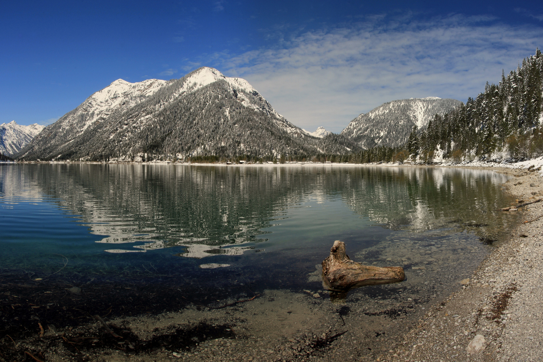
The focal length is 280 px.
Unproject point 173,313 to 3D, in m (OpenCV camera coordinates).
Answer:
(-3.13, 4.24, 8.80)

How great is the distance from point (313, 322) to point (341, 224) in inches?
565

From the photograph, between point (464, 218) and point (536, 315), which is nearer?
point (536, 315)

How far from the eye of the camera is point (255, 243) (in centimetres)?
1703

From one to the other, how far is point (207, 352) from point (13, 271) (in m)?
11.0

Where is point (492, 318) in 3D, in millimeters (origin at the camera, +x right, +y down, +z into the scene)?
(6259, 3890, 7789)

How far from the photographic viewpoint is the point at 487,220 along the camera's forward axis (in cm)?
2188

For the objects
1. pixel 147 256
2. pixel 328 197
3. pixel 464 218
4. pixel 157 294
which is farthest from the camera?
pixel 328 197

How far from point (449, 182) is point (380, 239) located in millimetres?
47627

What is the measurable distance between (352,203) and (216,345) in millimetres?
27758

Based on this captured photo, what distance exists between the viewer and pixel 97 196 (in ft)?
121

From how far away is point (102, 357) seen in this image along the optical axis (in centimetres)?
680

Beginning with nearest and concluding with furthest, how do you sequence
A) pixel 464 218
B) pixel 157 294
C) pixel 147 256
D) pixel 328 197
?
pixel 157 294 < pixel 147 256 < pixel 464 218 < pixel 328 197

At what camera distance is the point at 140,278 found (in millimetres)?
11609

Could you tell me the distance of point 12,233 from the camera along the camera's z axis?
1906 centimetres

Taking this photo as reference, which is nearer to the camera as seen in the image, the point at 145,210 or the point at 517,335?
the point at 517,335

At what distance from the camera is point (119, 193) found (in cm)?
4003

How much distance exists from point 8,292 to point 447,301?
15532 millimetres

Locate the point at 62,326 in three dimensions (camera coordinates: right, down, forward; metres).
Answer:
(-6.07, 4.24, 8.01)

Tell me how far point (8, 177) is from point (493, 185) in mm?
108423

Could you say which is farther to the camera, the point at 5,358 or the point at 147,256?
the point at 147,256

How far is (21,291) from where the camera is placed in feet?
33.3

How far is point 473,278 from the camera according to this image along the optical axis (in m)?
11.2
